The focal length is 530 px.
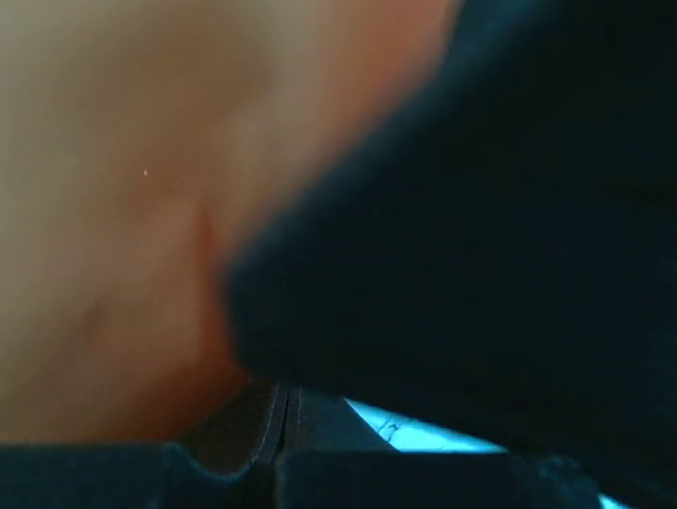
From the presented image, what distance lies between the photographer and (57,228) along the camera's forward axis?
0.447 ft

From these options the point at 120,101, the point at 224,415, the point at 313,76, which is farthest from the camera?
the point at 313,76

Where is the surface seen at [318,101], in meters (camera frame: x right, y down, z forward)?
(-0.006, -0.048, 0.171)

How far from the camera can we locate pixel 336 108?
17.4 cm

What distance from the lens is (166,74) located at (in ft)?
0.486

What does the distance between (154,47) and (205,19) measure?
0.70 inches

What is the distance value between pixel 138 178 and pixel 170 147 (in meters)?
0.013

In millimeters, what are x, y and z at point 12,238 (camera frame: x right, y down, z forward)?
(-82, -4, 130)

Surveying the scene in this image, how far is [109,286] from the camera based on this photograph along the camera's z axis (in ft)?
0.482

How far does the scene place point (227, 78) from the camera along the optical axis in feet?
0.521

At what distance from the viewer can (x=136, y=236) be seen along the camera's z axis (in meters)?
0.150

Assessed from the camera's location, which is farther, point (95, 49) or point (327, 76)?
point (327, 76)

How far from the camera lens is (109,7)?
134mm

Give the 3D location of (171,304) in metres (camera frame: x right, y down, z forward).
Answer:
(-0.050, 0.015, 0.155)

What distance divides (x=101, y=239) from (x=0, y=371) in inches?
1.71

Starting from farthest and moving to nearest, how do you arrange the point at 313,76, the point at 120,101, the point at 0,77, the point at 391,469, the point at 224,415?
the point at 313,76
the point at 120,101
the point at 0,77
the point at 224,415
the point at 391,469

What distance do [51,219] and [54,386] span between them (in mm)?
46

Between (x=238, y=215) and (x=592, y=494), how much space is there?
0.462ft

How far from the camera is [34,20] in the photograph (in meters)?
0.124

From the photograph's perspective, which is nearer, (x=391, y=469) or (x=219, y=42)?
(x=391, y=469)

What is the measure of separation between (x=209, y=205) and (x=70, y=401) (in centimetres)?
6.9

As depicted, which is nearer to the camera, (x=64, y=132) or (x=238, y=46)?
(x=64, y=132)

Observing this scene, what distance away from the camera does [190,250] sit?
15.7cm
